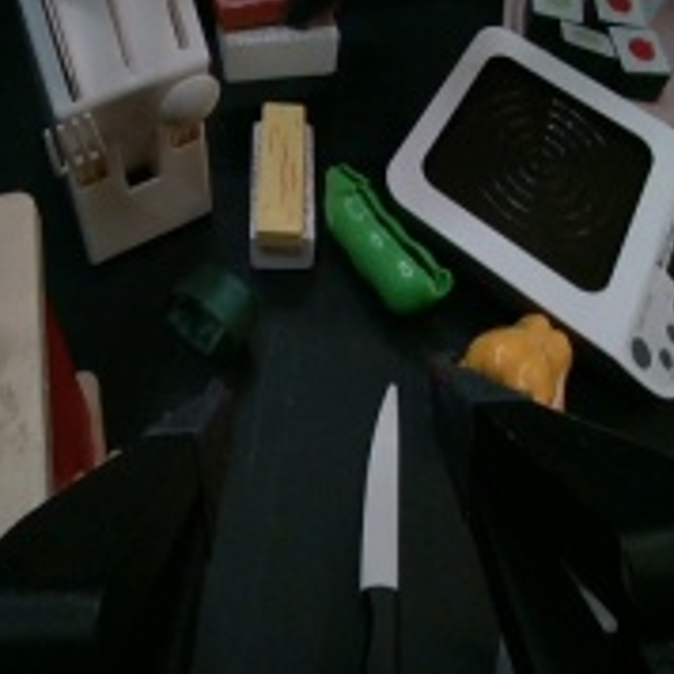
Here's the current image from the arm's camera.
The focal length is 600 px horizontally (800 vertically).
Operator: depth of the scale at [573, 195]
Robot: 0.354m
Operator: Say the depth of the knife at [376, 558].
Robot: 0.269m
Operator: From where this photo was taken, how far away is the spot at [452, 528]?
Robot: 0.294m
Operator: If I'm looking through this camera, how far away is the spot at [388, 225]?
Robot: 0.338m
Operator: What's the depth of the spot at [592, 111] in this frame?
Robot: 0.391m
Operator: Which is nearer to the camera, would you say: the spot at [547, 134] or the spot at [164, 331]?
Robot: the spot at [164, 331]
